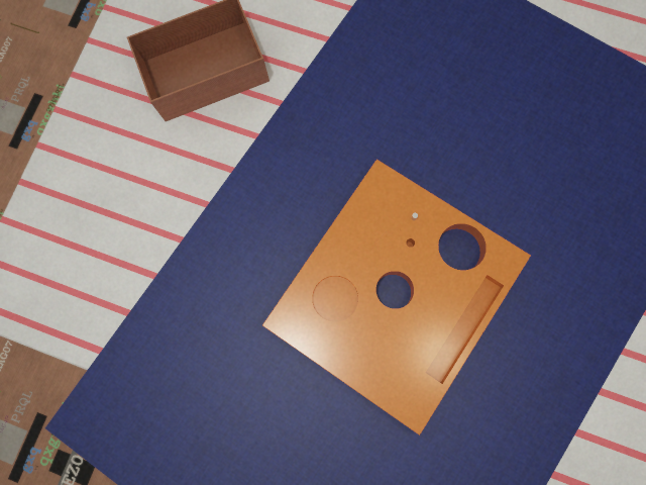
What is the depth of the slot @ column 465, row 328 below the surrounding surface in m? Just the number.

0.014

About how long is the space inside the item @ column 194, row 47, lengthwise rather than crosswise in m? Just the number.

0.122

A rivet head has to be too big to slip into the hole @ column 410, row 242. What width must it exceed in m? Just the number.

0.009

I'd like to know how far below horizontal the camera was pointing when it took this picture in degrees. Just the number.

78

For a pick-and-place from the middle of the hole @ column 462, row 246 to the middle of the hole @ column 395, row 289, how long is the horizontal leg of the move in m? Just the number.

0.081

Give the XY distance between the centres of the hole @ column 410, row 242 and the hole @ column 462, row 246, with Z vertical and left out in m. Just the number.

0.052

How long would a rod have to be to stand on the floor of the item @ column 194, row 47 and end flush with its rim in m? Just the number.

0.048

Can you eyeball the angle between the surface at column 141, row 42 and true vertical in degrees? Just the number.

0

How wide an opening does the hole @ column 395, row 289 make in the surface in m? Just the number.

0.038

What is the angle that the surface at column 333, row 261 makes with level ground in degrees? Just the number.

0

